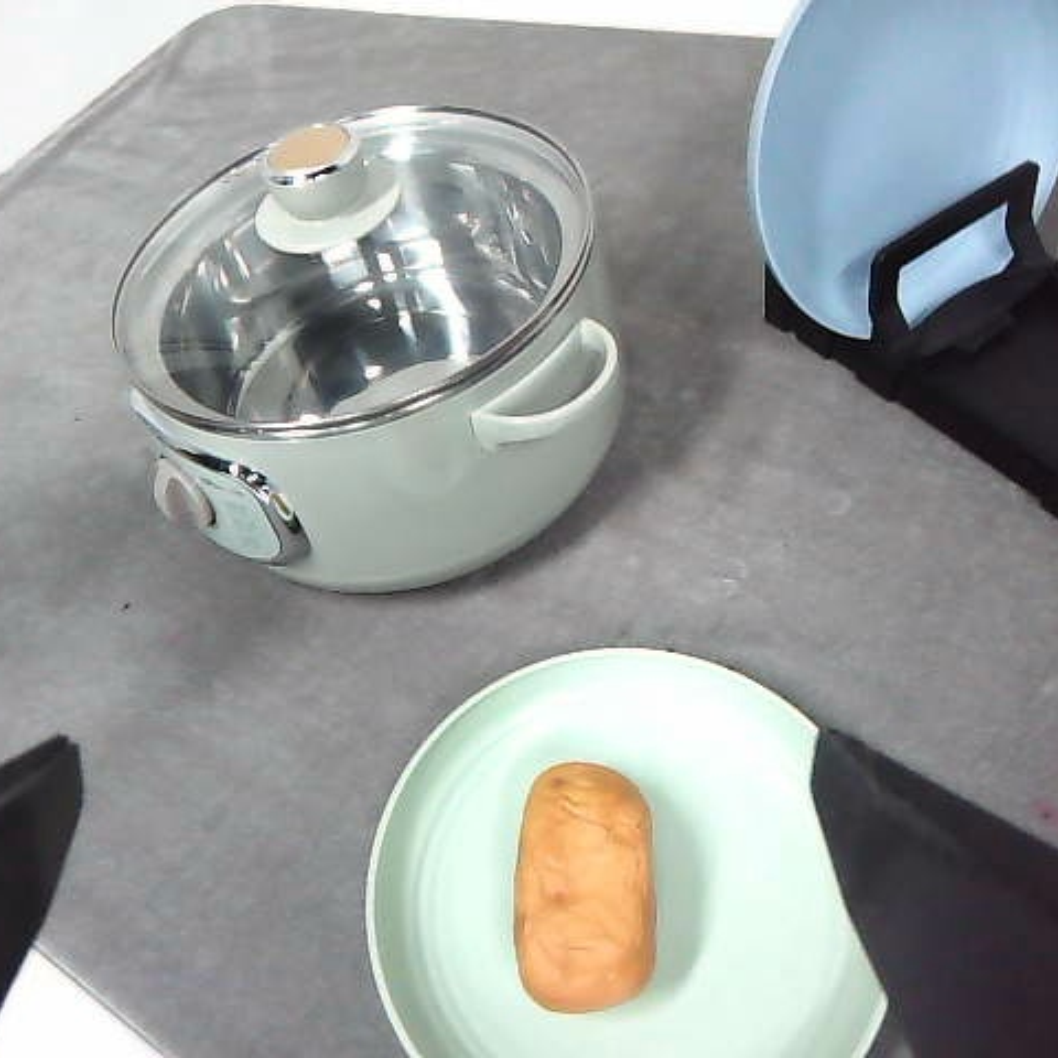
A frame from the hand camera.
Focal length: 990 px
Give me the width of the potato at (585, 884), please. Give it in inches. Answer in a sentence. The potato at (585, 884) has a width of 2.0 in.
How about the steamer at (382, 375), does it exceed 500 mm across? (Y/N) N
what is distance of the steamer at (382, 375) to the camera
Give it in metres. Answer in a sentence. From the viewpoint of this photo, the steamer at (382, 375) is 0.593 m away.
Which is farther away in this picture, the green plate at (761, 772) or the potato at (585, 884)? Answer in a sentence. Depth comparison of the green plate at (761, 772) and the potato at (585, 884): the farther is the green plate.
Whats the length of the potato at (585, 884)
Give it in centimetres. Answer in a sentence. Taking its longest dimension, the potato at (585, 884) measures about 8.7 cm.
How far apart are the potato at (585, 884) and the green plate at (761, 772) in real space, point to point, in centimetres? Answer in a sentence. Between the potato at (585, 884) and the green plate at (761, 772), the distance is 10.1 cm.
